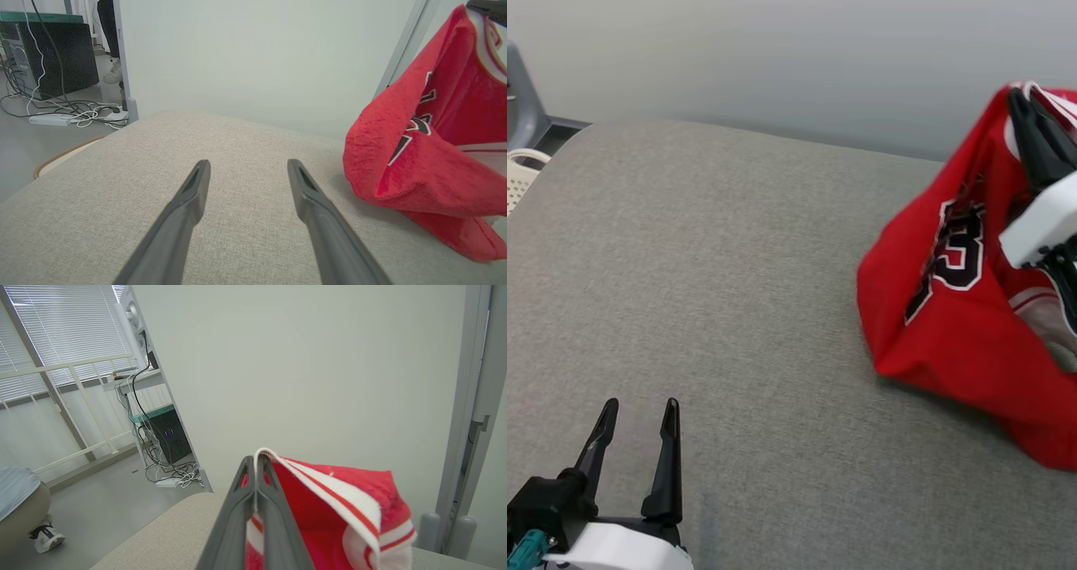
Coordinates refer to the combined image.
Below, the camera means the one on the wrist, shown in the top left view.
Of the surface at x=111, y=247 and the surface at x=160, y=179, the one sitting further away is the surface at x=160, y=179.
Measured point to point, the surface at x=111, y=247 and the surface at x=225, y=103 are 65 cm apart.
Seen from the camera, the surface at x=51, y=255 lies at a depth of 17 cm.
